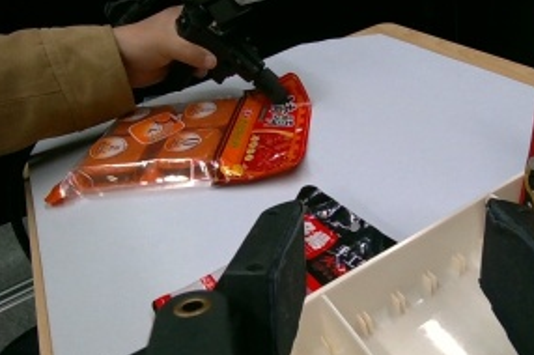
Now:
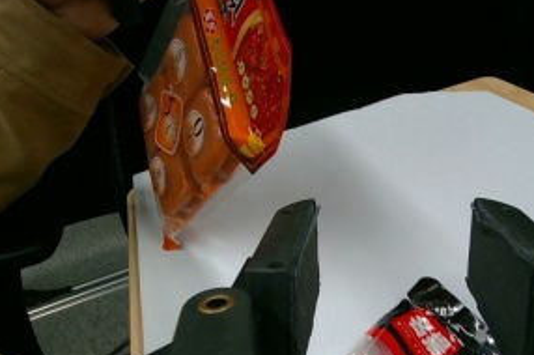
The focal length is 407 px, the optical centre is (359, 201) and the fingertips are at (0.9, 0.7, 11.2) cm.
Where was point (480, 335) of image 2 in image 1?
[354, 225]
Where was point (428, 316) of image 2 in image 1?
[311, 220]
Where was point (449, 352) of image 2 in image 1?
[328, 244]
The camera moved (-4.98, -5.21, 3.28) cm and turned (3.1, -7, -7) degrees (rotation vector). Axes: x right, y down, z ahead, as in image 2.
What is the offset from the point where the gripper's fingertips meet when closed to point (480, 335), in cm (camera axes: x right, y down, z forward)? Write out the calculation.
Same point in image 1: (354, 225)
Lens distortion: small
With the camera's turn undone = (354, 225) rotated by (-3.1, 7, 7) degrees = (400, 250)
Disparity in y = 250 - 335 = -85 px
Pixels from centre = 250 - 201 = 49 px
Depth = (focal length * move down - pixels from centre * move ahead) / disparity = (407 * (-5.21) - 49 * 3.28) / (-85) = (-2120.47 - 160.72) / (-85) = -2281.19 / (-85) = 26.8 cm
Right of the camera = (x - centre x) * depth / focal length = (480 - 359) * 26.8 / 407 = 8.0 cm
Down from the camera = (y - centre y) * depth / focal length = (335 - 201) * 26.8 / 407 = 8.8 cm
Offset = (right, down, depth) - fingertips = (8.0, 8.8, 26.8) - (0.9, 0.7, 11.2) = (7.1, 8.1, 15.6) cm
Between the fingers? no
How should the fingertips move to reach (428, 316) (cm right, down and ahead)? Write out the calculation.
Same point in image 1: (311, 220)
Lens distortion: small
With the camera's turn undone = (311, 220) rotated by (-3.1, 7, 7) degrees = (357, 239)
Disparity in y = 239 - 316 = -77 px
Pixels from centre = 239 - 201 = 38 px
Depth = (focal length * move down - pixels from centre * move ahead) / disparity = (407 * (-5.21) - 38 * 3.28) / (-77) = (-2120.47 - 124.64) / (-77) = -2245.11 / (-77) = 29.2 cm
Right of the camera = (x - centre x) * depth / focal length = (428 - 359) * 29.2 / 407 = 5.0 cm
Down from the camera = (y - centre y) * depth / focal length = (316 - 201) * 29.2 / 407 = 8.3 cm
Offset = (right, down, depth) - fingertips = (5.0, 8.3, 29.2) - (0.9, 0.7, 11.2) = (4.1, 7.6, 18.0) cm
Between the fingers? no
